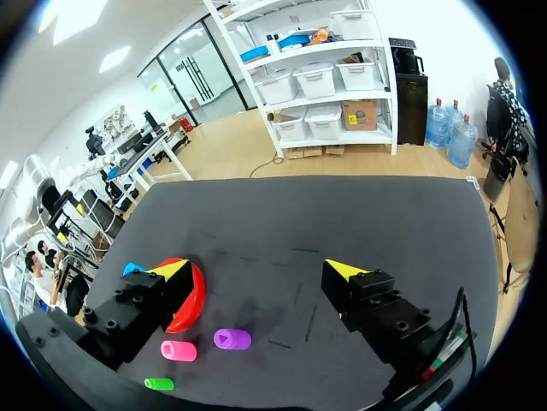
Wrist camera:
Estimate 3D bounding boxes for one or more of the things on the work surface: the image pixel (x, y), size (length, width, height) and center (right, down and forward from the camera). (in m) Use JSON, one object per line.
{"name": "purple plastic cylinder", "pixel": [229, 339], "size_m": [0.033, 0.033, 0.056], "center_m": [-0.052, 0.196, 0.207]}

